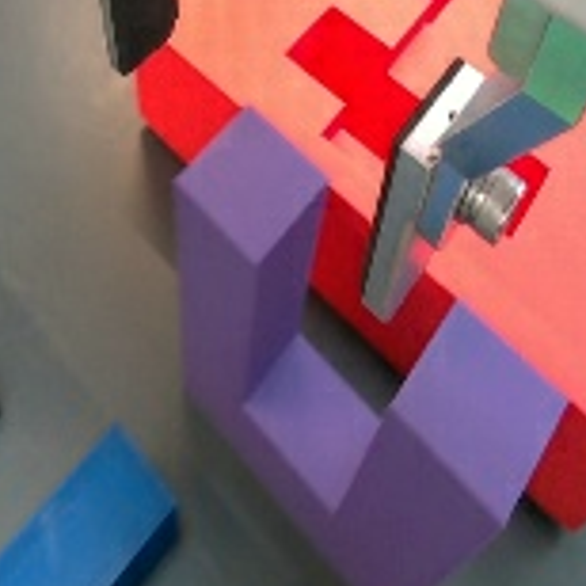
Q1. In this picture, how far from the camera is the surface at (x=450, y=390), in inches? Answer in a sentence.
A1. From the lens, the surface at (x=450, y=390) is about 5.6 in away.

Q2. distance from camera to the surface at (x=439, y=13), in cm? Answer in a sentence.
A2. The surface at (x=439, y=13) has a depth from the camera of 30.6 cm.

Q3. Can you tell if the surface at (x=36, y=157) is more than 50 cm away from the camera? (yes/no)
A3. No.

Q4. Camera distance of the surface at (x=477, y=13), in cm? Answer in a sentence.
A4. In camera coordinates, the surface at (x=477, y=13) has a depth of 28.4 cm.

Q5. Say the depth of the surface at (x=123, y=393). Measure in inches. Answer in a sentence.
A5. In this image, the depth of the surface at (x=123, y=393) is roughly 9.2 in.

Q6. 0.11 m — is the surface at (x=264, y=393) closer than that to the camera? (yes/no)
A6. No.

